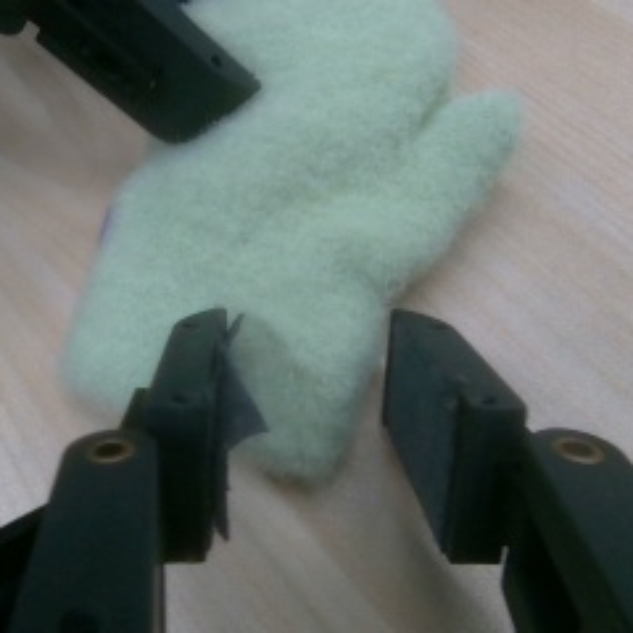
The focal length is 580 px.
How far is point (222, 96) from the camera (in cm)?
9.8
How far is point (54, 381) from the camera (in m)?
0.128
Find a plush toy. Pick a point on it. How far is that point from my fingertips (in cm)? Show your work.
Where the fingertips would meet: pixel (300, 349), depth ≈ 11.2 cm
Plush toy: pixel (286, 217), depth ≈ 9.6 cm
Forward = object depth - fingertip depth = 9.6 - 11.2 = -1.6 cm
Right of the fingertips ≈ -0.4 cm
Down from the fingertips ≈ -2.3 cm
Straight-line distance = √(forward² + right² + down²) = √((-1.6)² + (-0.4)² + (-2.3)²) = 2.8 cm
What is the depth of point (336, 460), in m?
0.100
